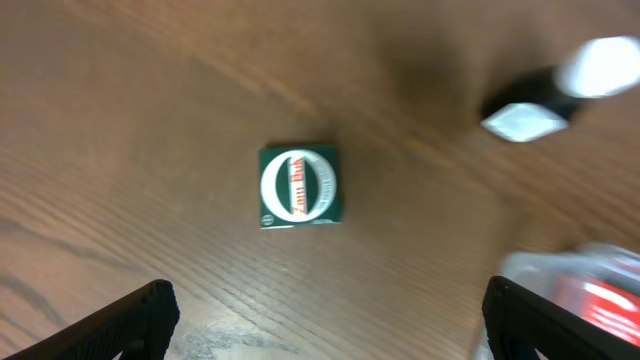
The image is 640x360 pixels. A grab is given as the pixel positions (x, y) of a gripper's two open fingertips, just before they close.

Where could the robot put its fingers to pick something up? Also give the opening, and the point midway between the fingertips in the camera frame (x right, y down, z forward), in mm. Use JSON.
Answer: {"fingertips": [[251, 192], [350, 184]], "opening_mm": 84, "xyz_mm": [-18, 6, 274]}

